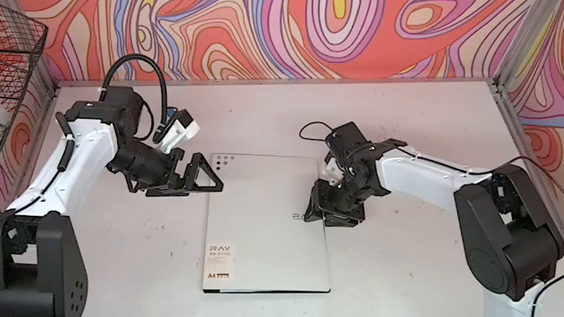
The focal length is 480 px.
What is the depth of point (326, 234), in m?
0.955
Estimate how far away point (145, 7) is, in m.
1.114
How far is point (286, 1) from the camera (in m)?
1.111
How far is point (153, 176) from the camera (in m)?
0.756
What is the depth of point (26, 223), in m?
0.493
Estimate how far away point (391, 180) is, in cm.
72.3
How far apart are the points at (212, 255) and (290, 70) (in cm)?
56.2
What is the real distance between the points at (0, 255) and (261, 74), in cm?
88.5
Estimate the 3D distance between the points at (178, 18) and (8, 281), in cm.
77.4
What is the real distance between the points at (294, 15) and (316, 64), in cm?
16.3
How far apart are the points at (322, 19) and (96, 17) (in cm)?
53.9
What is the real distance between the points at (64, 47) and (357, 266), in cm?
86.7
